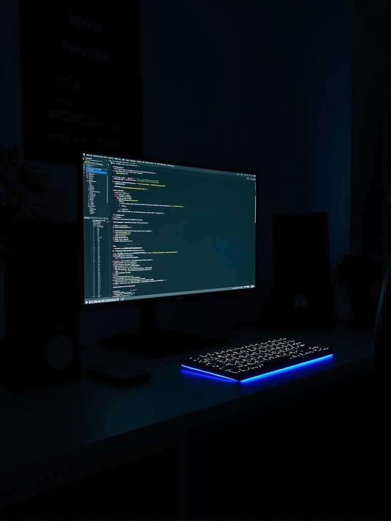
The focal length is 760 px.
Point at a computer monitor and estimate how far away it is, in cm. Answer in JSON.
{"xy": [164, 239], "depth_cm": 166.4}
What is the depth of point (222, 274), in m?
1.80
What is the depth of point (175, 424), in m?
1.20
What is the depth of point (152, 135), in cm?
190.1
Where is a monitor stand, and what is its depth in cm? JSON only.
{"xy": [159, 338], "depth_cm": 169.9}
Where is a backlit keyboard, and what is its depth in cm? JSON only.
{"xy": [256, 359], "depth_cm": 146.5}
